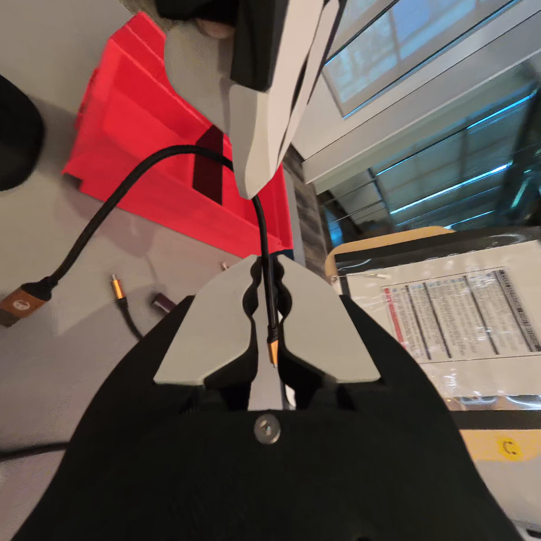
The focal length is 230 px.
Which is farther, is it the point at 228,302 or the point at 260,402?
the point at 260,402

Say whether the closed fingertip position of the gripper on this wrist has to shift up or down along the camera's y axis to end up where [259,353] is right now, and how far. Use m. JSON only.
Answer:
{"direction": "down", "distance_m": 0.153}

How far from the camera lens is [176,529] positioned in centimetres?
3.8

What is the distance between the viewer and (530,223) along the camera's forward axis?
4.389 metres

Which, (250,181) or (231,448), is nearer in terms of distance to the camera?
(231,448)

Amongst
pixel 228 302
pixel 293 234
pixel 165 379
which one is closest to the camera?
pixel 165 379

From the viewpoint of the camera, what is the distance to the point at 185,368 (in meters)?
0.067

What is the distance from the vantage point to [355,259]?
424mm

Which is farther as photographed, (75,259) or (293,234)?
(293,234)

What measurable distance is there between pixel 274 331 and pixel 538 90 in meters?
4.866

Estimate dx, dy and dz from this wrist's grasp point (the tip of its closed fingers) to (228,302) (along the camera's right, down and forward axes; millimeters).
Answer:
(-16, 20, -53)

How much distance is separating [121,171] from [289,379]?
24.5cm

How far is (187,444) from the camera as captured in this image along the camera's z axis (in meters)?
0.048

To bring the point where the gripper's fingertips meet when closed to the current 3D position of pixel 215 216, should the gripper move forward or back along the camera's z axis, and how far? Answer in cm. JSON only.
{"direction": "forward", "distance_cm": 14.5}

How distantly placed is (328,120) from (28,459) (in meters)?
3.576

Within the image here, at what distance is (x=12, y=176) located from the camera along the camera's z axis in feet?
0.652

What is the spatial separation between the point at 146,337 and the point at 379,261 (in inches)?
16.27

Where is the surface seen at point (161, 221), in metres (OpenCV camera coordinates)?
(-0.147, -0.065, 0.306)

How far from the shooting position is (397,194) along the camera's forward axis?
4638 mm

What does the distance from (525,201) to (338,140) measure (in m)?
3.526

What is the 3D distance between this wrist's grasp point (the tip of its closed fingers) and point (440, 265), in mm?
368

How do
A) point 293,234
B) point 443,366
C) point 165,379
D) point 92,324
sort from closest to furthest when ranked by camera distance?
point 165,379 < point 92,324 < point 443,366 < point 293,234

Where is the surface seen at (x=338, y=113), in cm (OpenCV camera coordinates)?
(85.4, -198.4, 286.1)

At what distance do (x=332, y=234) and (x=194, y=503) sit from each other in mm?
3813

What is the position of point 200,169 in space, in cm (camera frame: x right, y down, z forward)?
(-11.3, -16.4, 36.7)

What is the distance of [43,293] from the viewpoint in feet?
0.482

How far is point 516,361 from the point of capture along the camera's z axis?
30.9 centimetres
